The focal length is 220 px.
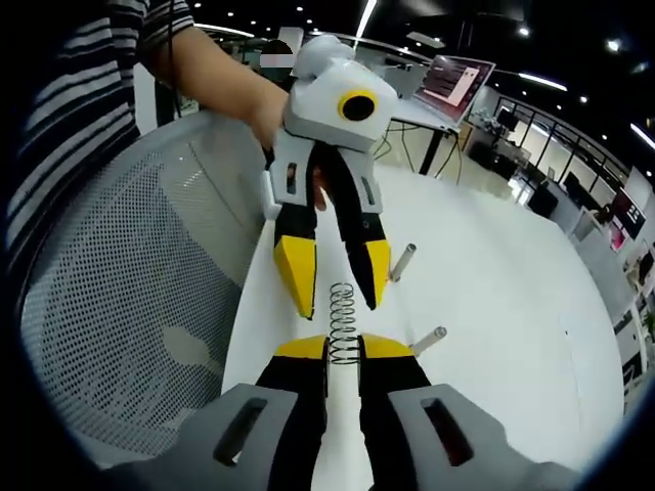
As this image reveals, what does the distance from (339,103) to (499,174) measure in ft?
16.90

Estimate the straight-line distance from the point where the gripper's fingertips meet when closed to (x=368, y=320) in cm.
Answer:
10.4

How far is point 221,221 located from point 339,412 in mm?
254

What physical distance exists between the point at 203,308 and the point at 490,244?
19.91 inches

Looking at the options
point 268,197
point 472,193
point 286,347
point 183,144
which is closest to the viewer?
point 286,347

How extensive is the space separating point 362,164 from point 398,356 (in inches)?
5.60

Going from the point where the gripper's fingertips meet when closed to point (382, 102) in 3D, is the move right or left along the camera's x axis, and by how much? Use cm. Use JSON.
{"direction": "right", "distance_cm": 2.8}

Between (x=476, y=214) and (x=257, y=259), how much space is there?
495 mm

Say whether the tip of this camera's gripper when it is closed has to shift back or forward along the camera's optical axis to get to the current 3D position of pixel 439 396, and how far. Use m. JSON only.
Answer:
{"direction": "back", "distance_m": 0.076}

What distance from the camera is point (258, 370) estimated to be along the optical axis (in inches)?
6.42

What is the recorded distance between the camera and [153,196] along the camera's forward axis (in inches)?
6.02

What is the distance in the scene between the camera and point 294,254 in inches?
4.73

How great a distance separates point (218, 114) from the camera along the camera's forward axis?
0.22 metres

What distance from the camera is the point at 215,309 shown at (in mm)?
215

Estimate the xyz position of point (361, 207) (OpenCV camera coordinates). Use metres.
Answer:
(0.019, -0.026, 0.153)

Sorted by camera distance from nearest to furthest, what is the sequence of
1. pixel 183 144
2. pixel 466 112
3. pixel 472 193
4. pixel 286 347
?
pixel 286 347 → pixel 183 144 → pixel 466 112 → pixel 472 193

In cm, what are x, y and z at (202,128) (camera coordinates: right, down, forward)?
(-16.6, -14.4, 20.5)

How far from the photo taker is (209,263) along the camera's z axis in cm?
22.3

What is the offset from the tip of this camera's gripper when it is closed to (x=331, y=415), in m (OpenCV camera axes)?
(-0.008, 0.088, 0.019)

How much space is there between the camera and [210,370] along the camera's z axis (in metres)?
0.18

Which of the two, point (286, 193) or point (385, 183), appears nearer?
point (286, 193)

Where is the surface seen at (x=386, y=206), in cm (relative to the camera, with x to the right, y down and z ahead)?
(9.4, -6.9, 39.1)

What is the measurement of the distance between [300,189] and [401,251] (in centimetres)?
21.7

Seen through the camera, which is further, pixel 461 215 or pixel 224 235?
pixel 461 215

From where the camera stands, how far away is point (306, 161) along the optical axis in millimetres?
144

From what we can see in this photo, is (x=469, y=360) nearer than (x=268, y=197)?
No

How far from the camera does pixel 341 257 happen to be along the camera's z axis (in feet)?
0.93
